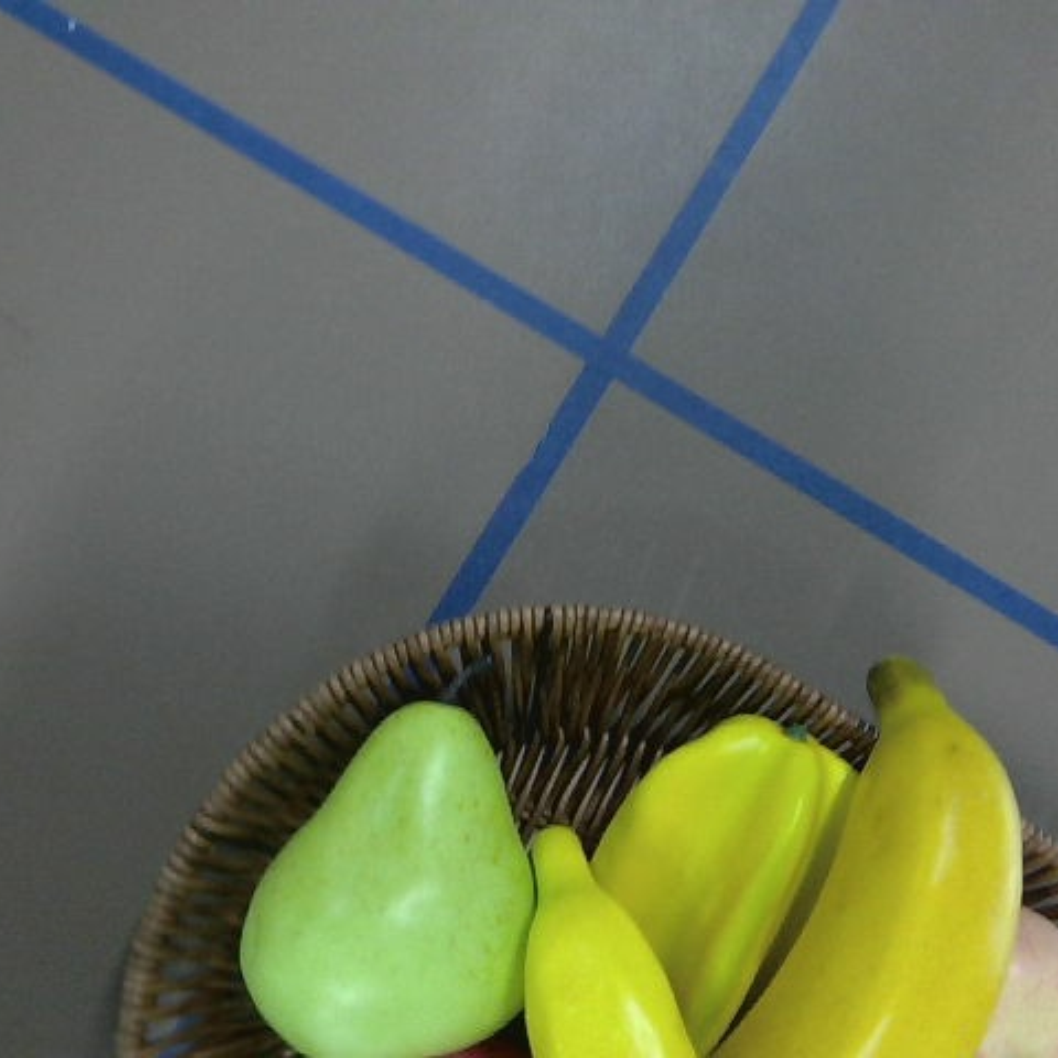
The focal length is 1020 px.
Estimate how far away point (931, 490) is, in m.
0.34
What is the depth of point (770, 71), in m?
0.35
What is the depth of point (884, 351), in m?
0.34
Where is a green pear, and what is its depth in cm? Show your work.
Position in the image: (395, 887)
Edges: (261, 879), (532, 879)
Apparent size = 532 − 261 = 271 px
Actual size ≈ 6.7 cm
Depth = focal length × actual size ÷ apparent size = 1020 × 6.7 ÷ 271 = 25.2 cm
